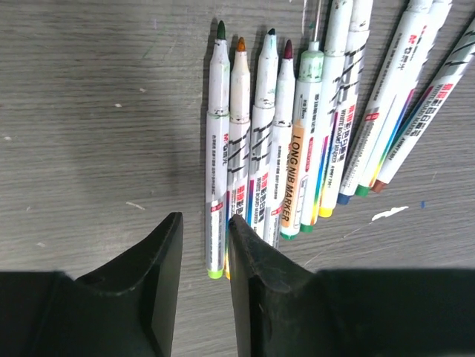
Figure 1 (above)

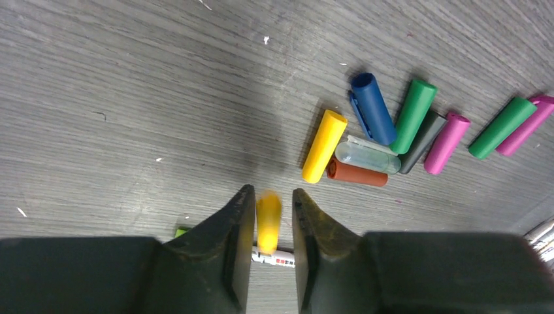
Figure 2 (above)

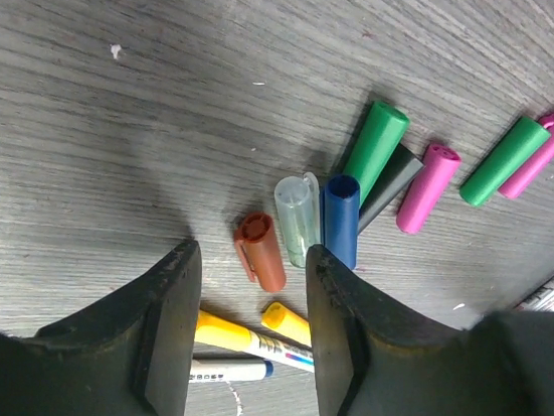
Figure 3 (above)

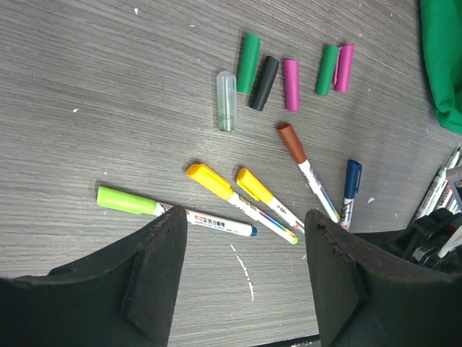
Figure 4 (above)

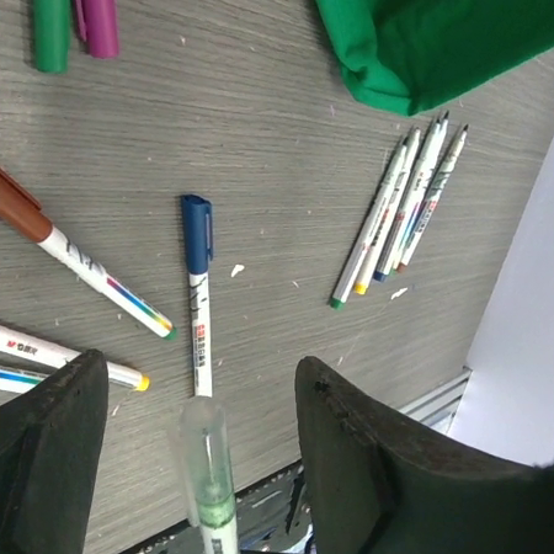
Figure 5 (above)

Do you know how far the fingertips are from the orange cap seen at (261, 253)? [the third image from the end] 0.004m
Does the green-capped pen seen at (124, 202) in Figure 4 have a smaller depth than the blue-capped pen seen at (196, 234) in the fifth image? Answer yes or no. yes
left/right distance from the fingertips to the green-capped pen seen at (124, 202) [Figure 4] left: 0.085m
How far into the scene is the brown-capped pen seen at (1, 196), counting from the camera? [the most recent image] 0.192m
